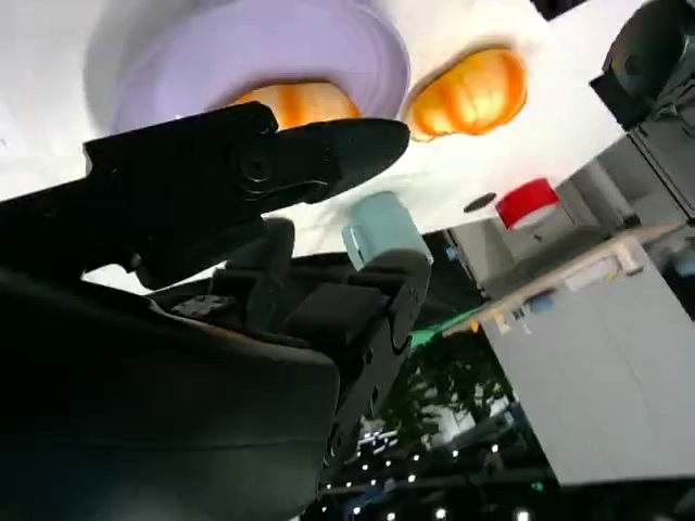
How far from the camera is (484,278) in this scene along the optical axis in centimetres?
225.9

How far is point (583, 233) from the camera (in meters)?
2.046

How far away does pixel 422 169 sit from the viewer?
496 millimetres

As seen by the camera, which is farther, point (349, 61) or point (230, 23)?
point (349, 61)

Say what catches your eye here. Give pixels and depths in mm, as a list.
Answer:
- teal mug [380,228]: 490 mm
- lavender plate [218,55]: 240 mm

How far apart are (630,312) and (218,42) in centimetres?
256.9

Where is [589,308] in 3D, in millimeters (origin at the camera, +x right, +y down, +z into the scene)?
(1350, 247, 2363)

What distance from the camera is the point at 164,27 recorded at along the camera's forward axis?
0.214 m

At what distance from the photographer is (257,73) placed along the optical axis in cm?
26.3

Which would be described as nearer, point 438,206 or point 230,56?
point 230,56

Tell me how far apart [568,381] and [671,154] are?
134.6cm

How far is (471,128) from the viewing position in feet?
1.168

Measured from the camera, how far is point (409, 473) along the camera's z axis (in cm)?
445.7

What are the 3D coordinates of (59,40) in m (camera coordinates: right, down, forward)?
(-0.137, -0.106, 0.200)

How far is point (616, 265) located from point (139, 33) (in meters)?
2.176

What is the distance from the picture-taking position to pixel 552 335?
2.528 meters

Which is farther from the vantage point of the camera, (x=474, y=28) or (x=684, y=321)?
(x=684, y=321)

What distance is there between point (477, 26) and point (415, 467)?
4764mm
